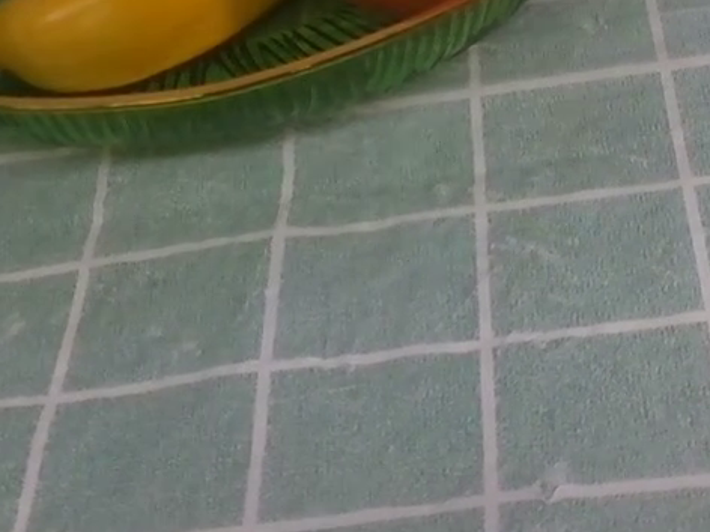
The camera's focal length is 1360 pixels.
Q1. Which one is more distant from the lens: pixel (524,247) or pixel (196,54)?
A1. pixel (196,54)

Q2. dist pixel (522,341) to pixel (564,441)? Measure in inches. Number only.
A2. 1.1

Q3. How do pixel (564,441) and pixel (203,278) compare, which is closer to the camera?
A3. pixel (564,441)

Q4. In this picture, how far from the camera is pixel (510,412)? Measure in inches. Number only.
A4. 10.8

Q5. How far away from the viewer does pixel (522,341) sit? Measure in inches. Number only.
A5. 11.3

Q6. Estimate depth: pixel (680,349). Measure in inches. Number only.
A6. 10.8

